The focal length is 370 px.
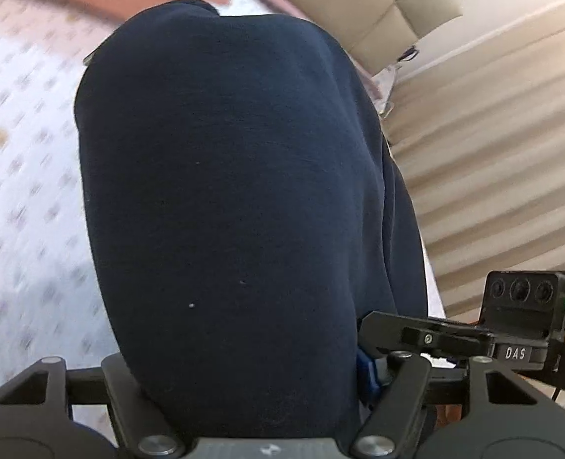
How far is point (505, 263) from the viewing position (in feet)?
4.810

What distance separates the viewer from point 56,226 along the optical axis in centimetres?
31.1

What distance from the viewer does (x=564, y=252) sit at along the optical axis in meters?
1.290

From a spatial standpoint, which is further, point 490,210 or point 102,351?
point 490,210

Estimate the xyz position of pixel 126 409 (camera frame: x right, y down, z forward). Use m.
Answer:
(-0.032, 0.037, 0.064)

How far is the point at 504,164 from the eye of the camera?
57.95 inches

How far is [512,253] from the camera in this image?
144.4 centimetres

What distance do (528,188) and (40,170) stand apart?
5.763 feet

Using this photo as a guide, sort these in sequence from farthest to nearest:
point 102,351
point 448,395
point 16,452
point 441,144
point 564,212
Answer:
point 441,144, point 564,212, point 102,351, point 448,395, point 16,452

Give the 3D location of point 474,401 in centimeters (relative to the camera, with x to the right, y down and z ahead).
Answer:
(4.3, 3.7, 6.6)

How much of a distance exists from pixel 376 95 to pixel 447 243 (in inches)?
30.26

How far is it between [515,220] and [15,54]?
1.792 m

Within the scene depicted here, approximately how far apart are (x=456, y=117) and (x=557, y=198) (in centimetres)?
63.6

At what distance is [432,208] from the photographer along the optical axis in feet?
5.554

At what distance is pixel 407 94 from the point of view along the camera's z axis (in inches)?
70.24

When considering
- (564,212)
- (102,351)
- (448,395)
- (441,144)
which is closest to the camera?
(448,395)

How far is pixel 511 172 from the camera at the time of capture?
4.769 feet

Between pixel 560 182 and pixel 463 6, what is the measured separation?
3.011ft

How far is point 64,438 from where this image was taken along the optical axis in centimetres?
5.0

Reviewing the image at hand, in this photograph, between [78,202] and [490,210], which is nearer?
[78,202]

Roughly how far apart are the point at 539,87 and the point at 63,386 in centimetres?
193.8

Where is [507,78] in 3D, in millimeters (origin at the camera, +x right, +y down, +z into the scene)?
(1102, -741, 1439)

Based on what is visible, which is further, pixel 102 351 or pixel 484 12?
pixel 484 12
